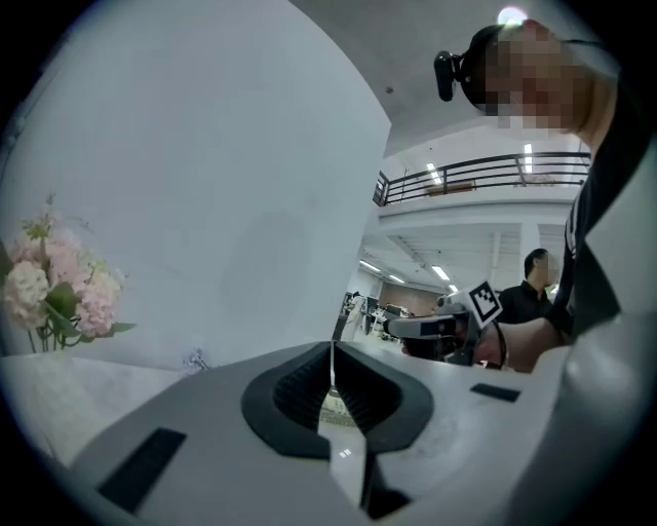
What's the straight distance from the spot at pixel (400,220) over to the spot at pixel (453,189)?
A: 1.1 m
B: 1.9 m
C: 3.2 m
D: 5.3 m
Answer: A: 1.1 m
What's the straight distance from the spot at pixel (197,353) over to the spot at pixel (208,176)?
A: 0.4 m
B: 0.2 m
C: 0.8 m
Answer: A: 0.4 m
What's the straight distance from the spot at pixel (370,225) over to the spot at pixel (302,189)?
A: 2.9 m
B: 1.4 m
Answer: A: 2.9 m
